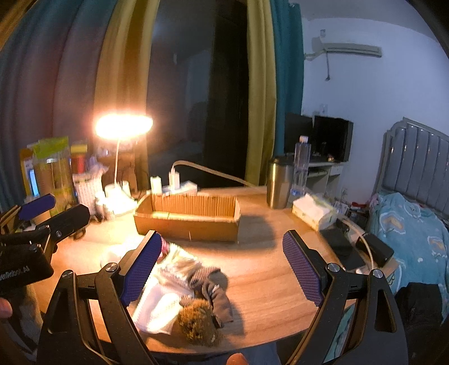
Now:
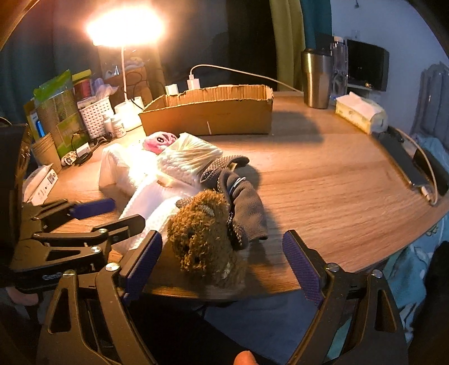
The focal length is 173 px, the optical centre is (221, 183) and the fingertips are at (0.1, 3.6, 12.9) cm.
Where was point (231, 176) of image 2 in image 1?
[211, 285]
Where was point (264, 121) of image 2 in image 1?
[233, 234]
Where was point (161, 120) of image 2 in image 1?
[151, 223]
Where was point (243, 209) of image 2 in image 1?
[218, 306]
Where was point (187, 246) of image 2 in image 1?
[191, 328]
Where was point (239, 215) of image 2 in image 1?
[216, 309]
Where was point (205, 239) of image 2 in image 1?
[201, 324]
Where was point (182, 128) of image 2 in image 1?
[168, 231]
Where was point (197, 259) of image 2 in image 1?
[197, 334]
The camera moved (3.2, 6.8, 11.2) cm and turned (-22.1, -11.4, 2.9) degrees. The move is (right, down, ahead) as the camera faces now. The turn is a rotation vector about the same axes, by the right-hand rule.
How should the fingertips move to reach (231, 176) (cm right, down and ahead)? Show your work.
Match in image 1: (211, 285)
Lens distortion: too large to triangulate
Depth ≈ 17.9 cm
Right of the camera = (x - centre x) * depth / focal length = (231 - 221) * 17.9 / 173 = 1.0 cm
Down from the camera = (y - centre y) * depth / focal length = (176 - 183) * 17.9 / 173 = -0.7 cm
Offset = (right, down, depth) - fingertips = (1.0, -0.7, 17.9) - (0.1, 3.6, 12.9) = (0.9, -4.3, 5.0) cm
Between the fingers? no
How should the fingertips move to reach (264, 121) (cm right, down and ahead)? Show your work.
Match in image 1: (233, 234)
Lens distortion: too large to triangulate
Depth ≈ 27.4 cm
Right of the camera ≈ 7.3 cm
Down from the camera ≈ -10.6 cm
Offset = (right, down, depth) - fingertips = (7.3, -10.6, 27.4) - (0.1, 3.6, 12.9) = (7.2, -14.2, 14.5) cm
Between the fingers? no
